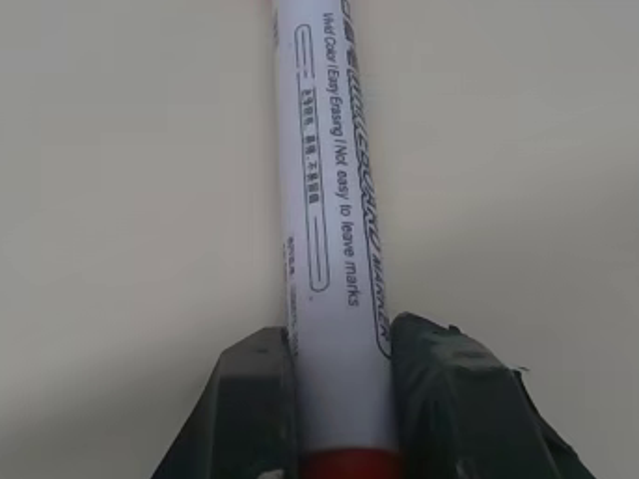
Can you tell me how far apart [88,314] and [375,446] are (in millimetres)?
54

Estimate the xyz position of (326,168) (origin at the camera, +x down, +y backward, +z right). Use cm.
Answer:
(-1.0, -10.8, 0.1)

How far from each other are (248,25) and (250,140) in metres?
0.031

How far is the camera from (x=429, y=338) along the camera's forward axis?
0.087m

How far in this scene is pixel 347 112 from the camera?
0.116 m

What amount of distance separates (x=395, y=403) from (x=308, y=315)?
0.052 ft

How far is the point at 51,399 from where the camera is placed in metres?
0.108

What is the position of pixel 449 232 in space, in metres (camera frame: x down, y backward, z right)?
(-0.001, -0.125, 0.022)

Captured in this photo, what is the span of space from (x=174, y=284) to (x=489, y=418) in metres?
0.063

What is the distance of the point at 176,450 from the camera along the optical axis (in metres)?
0.072

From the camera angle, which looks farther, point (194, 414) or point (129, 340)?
point (129, 340)

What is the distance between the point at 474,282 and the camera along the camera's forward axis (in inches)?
4.75

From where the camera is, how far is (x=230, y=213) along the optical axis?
0.128 metres

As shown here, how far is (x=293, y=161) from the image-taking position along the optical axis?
0.111m

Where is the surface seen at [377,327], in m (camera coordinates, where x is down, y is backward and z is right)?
(0.012, -0.097, 0.007)

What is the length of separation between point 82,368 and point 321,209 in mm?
44

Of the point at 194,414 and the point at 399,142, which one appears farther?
the point at 399,142

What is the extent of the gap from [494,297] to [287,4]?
61 mm

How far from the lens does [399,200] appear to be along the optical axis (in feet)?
0.423

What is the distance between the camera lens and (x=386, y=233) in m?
0.125
